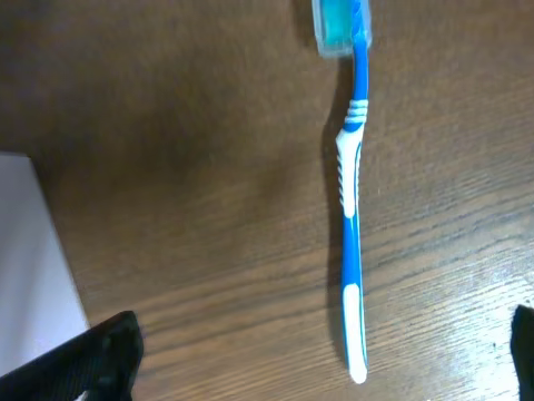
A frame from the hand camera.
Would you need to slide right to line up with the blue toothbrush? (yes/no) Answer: Yes.
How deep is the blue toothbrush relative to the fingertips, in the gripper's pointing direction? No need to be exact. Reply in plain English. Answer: I'd say 11cm.
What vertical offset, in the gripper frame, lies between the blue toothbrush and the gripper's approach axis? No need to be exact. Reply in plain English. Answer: It's 7cm up.
